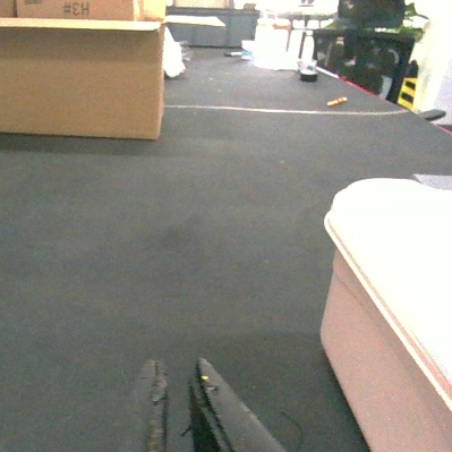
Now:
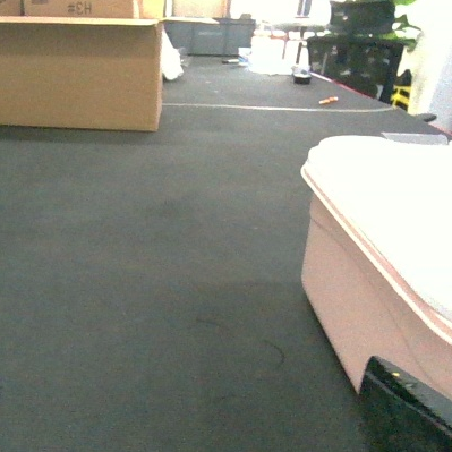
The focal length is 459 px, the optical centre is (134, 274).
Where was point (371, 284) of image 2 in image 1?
[415, 383]
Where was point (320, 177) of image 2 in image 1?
[347, 236]
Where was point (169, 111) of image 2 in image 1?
[171, 114]
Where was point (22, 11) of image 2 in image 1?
[14, 12]
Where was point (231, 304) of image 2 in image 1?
[243, 363]
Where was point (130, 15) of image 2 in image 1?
[131, 16]
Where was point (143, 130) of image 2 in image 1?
[144, 139]
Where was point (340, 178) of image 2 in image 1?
[375, 244]
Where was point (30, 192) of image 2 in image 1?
[22, 215]
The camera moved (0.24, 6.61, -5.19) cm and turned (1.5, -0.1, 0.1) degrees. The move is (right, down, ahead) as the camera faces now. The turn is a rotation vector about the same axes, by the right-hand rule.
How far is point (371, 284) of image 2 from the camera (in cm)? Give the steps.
In image 1: (415, 383)
Lens distortion: small
Corrected for the turn = (415, 383) rotated by (-1.5, 0.1, -0.1) degrees = (418, 395)
Disparity in y = 395 - 284 = 111 px
Pixels from centre = 395 - 274 = 121 px
Depth = (focal length * move down - pixels from centre * move ahead) / disparity = (459 * 6.61 - 121 * (-5.19)) / 111 = (3033.99 - (-627.99)) / 111 = 3661.98 / 111 = 33.0 cm
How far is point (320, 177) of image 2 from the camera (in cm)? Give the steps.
In image 1: (347, 236)
Lens distortion: small
Corrected for the turn = (347, 236) rotated by (-1.5, 0.1, -0.1) degrees = (348, 248)
Disparity in y = 248 - 177 = 71 px
Pixels from centre = 248 - 274 = -26 px
Depth = (focal length * move down - pixels from centre * move ahead) / disparity = (459 * 6.61 - (-26) * (-5.19)) / 71 = (3033.99 - 134.94) / 71 = 2899.05 / 71 = 40.8 cm
